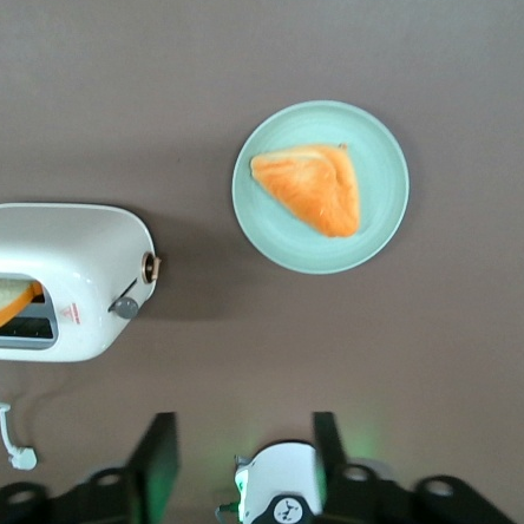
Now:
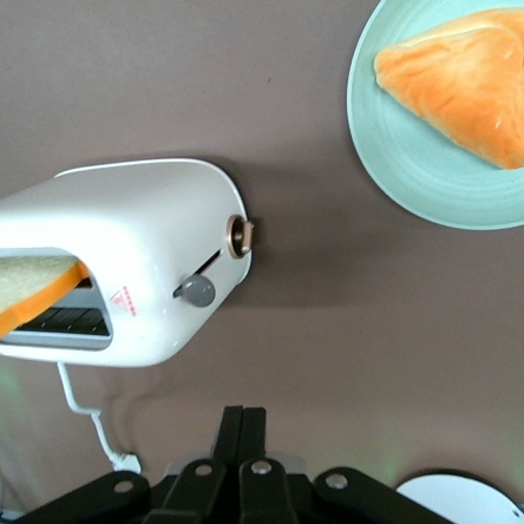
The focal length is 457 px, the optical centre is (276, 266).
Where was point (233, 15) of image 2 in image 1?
[156, 114]
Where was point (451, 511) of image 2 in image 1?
[292, 467]
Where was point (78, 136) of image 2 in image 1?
[16, 177]
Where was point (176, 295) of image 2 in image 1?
[110, 310]
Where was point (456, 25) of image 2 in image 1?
[300, 150]
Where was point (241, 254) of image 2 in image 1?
[150, 280]
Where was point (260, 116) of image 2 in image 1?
[170, 183]
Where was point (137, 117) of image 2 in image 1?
[71, 171]
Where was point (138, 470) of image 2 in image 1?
[34, 463]
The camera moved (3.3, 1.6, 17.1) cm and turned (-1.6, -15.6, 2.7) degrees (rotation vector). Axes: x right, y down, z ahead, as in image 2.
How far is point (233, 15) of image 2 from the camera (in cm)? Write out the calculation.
Match in image 1: (156, 114)
Lens distortion: small
Corrected for the turn = (156, 114) rotated by (1.6, 15.6, -2.7) degrees = (275, 108)
Disparity in y = 108 - 15 = 93 px
Pixels from centre = 108 - 266 = -158 px
Depth = (focal length * move down - pixels from centre * move ahead) / disparity = (457 * 1.6 - (-158) * 17.1) / 93 = (731.2 - (-2701.8)) / 93 = 3433 / 93 = 36.9 cm
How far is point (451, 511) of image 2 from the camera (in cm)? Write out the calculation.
Match in image 1: (292, 467)
Lens distortion: small
Corrected for the turn = (292, 467) rotated by (1.6, 15.6, -2.7) degrees = (430, 458)
Disparity in y = 458 - 511 = -53 px
Pixels from centre = 458 - 266 = 192 px
Depth = (focal length * move down - pixels from centre * move ahead) / disparity = (457 * 1.6 - 192 * 17.1) / (-53) = (731.2 - 3283.2) / (-53) = -2552 / (-53) = 48.2 cm
